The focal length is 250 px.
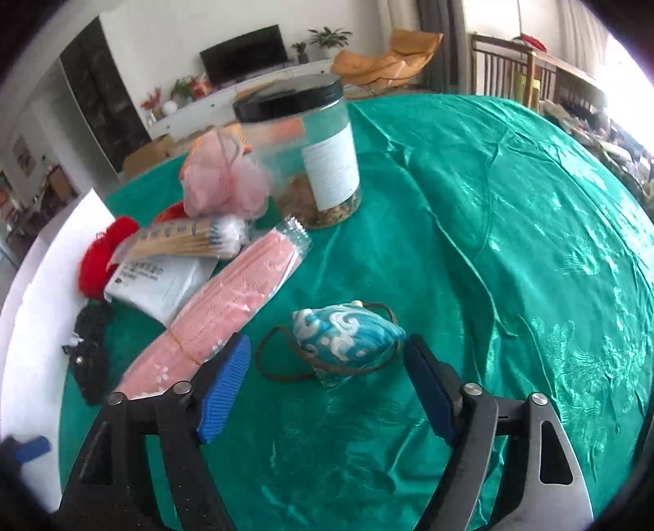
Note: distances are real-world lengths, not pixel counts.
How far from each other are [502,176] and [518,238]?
0.321ft

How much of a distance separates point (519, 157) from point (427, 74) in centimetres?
238.3

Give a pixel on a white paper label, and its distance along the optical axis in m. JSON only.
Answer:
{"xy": [332, 170], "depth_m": 0.175}

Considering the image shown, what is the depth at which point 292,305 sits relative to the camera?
6.90 inches

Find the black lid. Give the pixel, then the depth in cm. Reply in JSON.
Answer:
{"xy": [290, 97], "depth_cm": 12.8}

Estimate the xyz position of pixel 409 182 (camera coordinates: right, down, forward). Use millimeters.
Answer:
(83, -87, 229)

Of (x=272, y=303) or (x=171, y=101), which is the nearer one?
(x=272, y=303)

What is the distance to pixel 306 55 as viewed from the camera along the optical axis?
1.868 m

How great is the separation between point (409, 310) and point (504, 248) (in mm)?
100

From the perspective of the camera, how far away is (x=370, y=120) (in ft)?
1.125

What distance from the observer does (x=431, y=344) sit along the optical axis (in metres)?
0.139

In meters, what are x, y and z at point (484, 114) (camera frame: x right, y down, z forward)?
(0.290, -0.283, 0.325)

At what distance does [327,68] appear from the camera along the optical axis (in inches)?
75.45

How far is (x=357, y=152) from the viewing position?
285mm

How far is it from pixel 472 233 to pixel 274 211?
0.183 meters

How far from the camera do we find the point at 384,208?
0.707 ft

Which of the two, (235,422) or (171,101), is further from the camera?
(171,101)

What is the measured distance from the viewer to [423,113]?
0.345 m

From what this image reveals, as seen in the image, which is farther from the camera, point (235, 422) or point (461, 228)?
point (461, 228)
